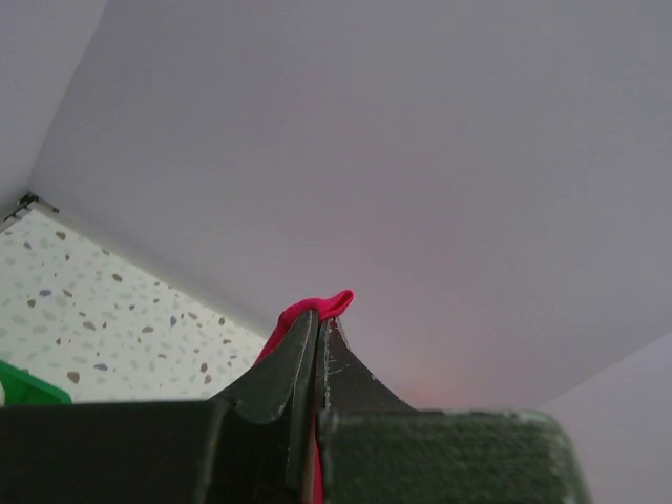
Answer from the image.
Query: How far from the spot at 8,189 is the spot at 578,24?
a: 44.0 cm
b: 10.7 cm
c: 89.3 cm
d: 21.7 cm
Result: c
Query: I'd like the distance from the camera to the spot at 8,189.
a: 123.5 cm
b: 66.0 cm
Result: b
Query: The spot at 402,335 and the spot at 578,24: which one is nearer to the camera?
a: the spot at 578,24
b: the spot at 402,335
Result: a
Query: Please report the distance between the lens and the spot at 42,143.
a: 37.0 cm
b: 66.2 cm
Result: b
